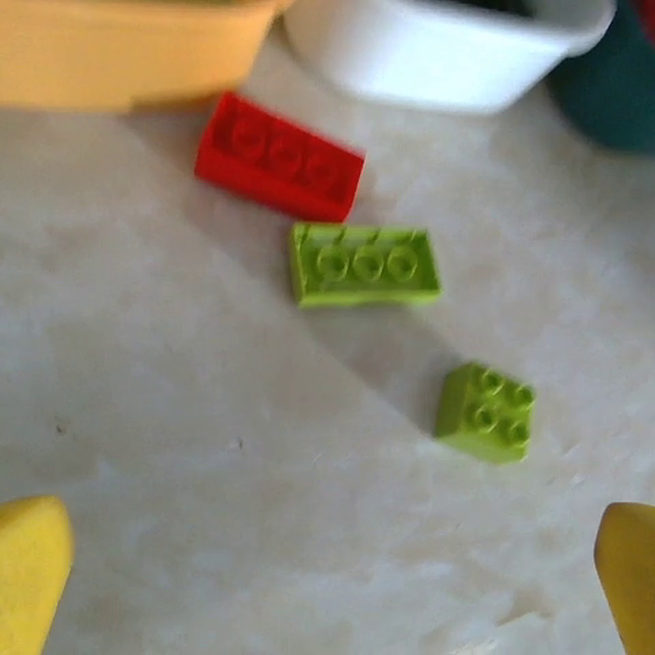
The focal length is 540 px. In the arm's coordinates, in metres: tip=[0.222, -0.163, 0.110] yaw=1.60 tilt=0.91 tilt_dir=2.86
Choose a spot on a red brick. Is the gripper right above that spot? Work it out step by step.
Red brick: at (280, 176)
Spot straight below the gripper: (222, 540)
Gap right in the image ~ 0.007 m
Gap up in the image ~ 0.137 m
Image right, in the arm's axes = (cos(yaw), sin(yaw)) = (cos(1.60), sin(1.60)) = (-0.029, 1.000)
Image up, in the arm's axes = (-sin(yaw), cos(yaw)) = (-1.000, -0.029)
Move = gap right * image right + gap up * image up = 0.007 * (-0.029, 1.000) + 0.137 * (-1.000, -0.029) = (-0.137, 0.003) m
Goal = tip + move = (0.222, -0.163) + (-0.137, 0.003) = (0.085, -0.160) m
Length of the move = sqrt((-0.137)**2 + 0.003**2) = 0.137 m
Lined up (within 0.02 m)? 0.137 >= 0.02, so no
